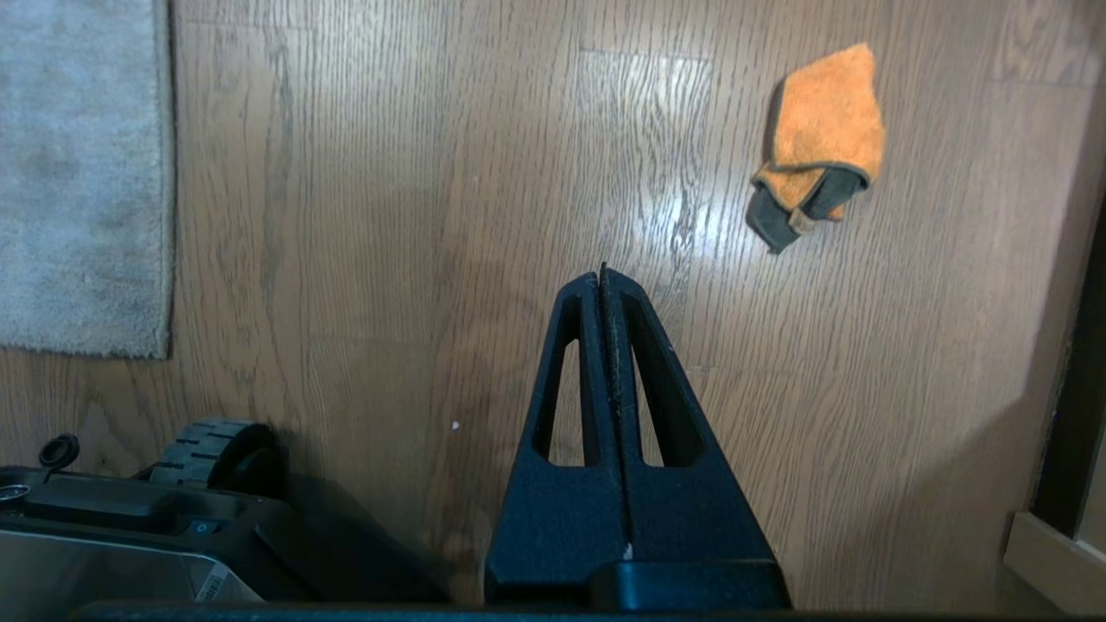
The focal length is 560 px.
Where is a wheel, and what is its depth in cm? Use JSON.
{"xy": [220, 456], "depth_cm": 47.7}
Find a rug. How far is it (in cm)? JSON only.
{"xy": [86, 72], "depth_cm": 53.0}
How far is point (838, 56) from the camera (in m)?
0.491
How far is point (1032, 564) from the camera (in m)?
0.535
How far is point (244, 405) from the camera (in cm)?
58.0
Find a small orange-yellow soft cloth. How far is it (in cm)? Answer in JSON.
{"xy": [827, 135], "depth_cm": 48.0}
